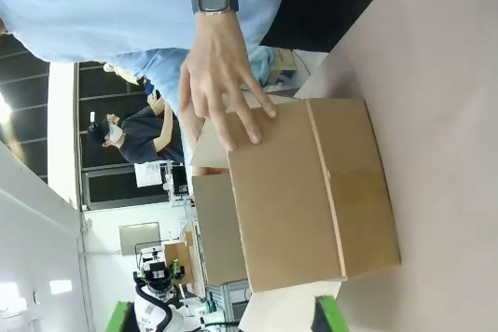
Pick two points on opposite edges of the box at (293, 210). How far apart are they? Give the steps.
Real size ≈ 22.0 cm
Edges: (277, 118), (307, 283)
Apparent size = √((307 − 277)² + (283 − 118)²) = 168 px
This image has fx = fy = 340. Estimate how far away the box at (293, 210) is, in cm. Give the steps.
Distance = focal length × real size ÷ apparent size = 340 × 22.0 ÷ 168 = 44.5 cm
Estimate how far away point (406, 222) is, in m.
0.411
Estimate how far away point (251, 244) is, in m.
0.417
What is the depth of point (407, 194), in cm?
40.7
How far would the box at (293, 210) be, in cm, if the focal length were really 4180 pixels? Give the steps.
Distance = focal length × real size ÷ apparent size = 4180 × 22.0 ÷ 168 = 547.4 cm
